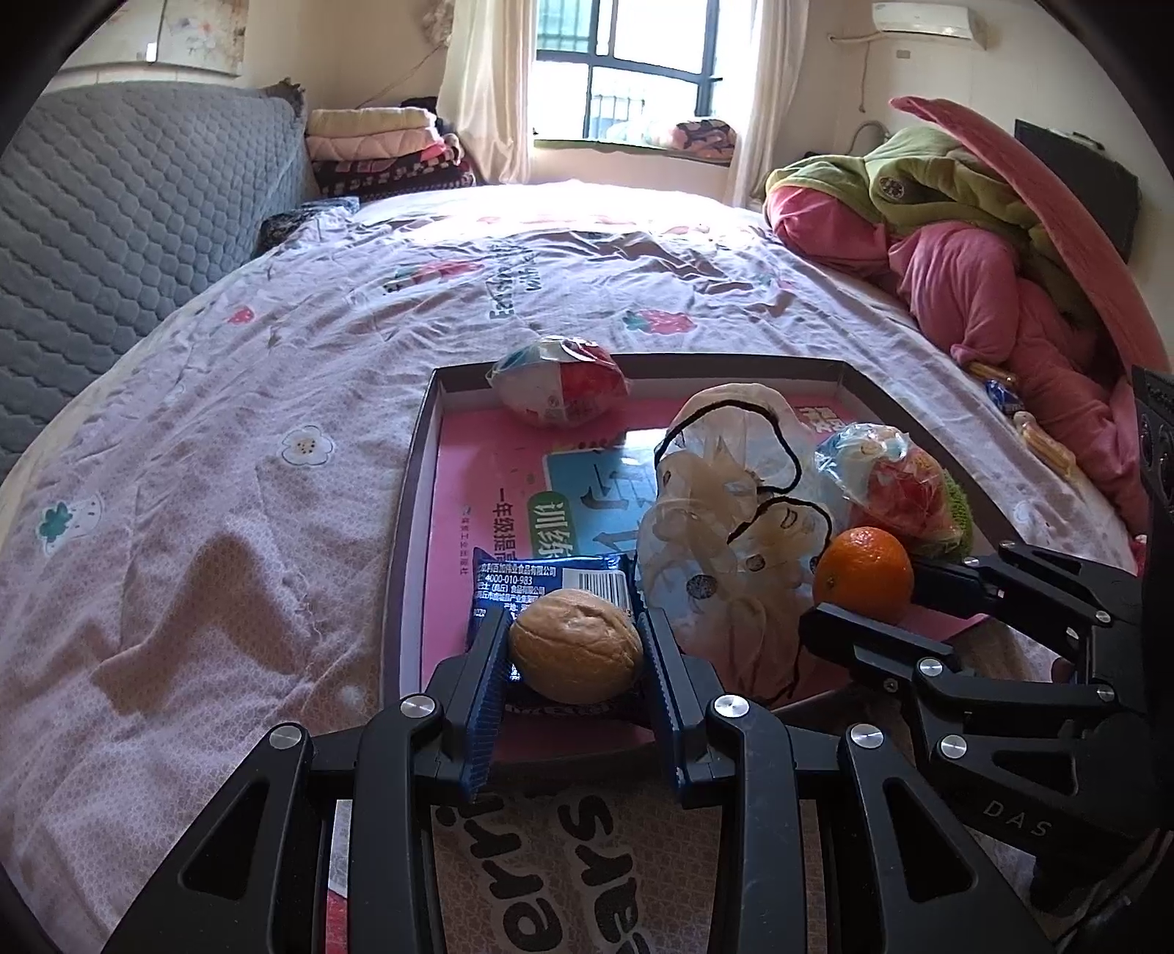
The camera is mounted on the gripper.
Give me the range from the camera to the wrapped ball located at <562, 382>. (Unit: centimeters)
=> About 22.9 centimeters
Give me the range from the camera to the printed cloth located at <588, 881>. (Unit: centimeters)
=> About 9.7 centimeters
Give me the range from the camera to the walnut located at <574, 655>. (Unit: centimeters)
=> About 9.8 centimeters
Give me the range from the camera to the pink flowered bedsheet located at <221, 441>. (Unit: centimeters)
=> About 22.5 centimeters
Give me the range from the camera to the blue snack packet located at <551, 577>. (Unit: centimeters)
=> About 15.1 centimeters
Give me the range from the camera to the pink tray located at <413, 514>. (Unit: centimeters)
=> About 18.4 centimeters
